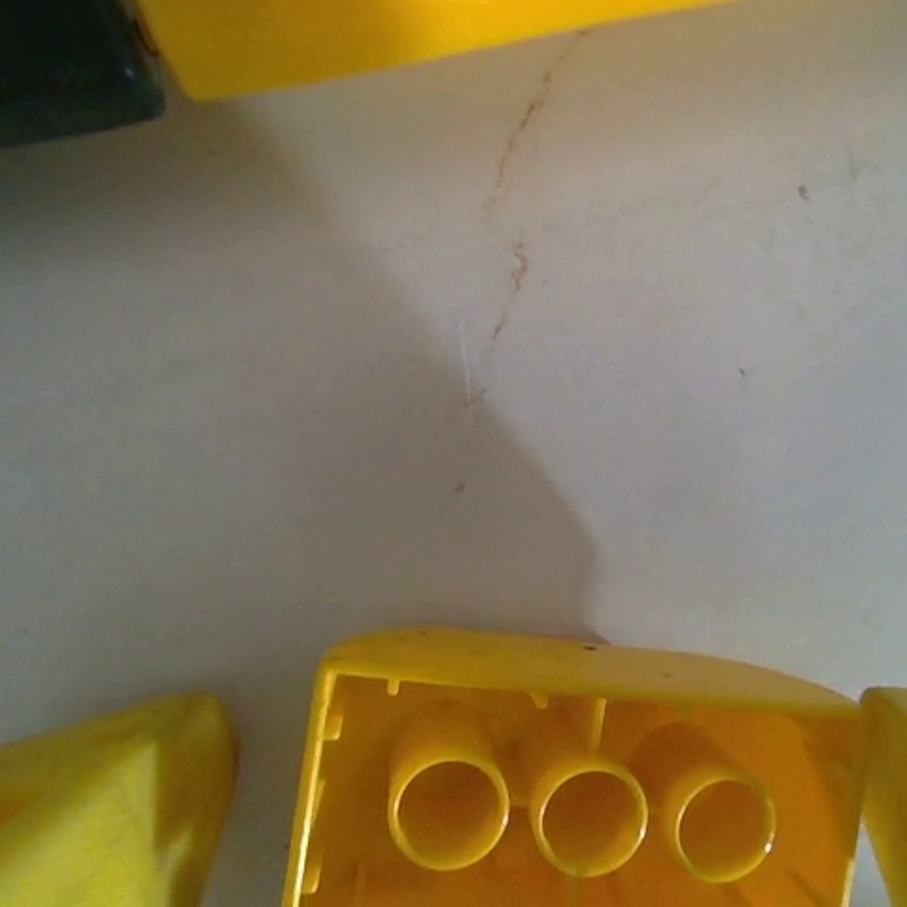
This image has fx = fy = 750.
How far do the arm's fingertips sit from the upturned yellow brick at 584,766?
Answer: 0.014m
